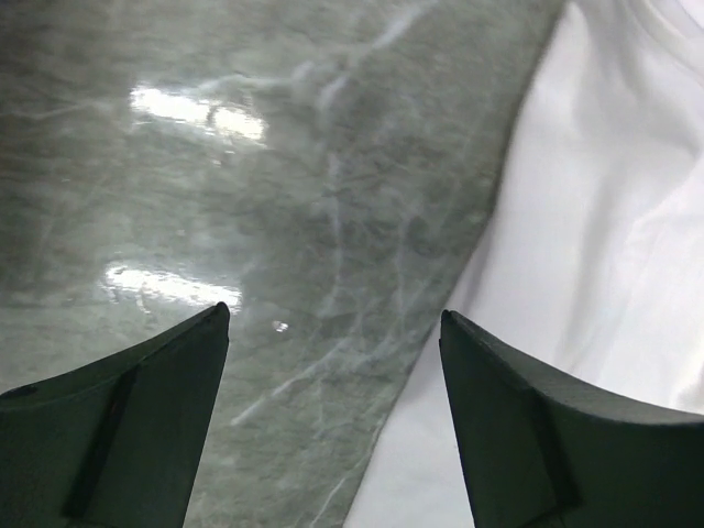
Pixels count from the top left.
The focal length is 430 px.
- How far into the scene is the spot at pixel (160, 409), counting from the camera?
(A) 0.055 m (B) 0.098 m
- (B)
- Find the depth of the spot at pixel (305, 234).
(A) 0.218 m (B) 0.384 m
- (A)
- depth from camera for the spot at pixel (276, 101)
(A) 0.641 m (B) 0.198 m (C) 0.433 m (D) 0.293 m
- (B)
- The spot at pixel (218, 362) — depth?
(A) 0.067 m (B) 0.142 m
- (B)
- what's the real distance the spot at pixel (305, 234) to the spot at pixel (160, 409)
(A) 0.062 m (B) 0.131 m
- (B)
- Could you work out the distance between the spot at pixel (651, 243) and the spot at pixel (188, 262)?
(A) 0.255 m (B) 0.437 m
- (A)
